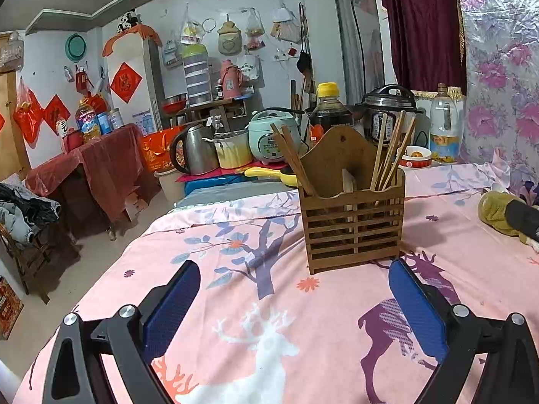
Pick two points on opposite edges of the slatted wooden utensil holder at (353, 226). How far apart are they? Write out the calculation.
Real size ~ 19.9 cm
Edge pixels: (343, 126), (362, 261)
Size in the image = sqrt((362 - 343)**2 + (261 - 126)**2) = 136 px
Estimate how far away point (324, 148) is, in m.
0.331
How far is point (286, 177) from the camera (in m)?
0.695
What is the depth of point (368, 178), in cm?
34.6
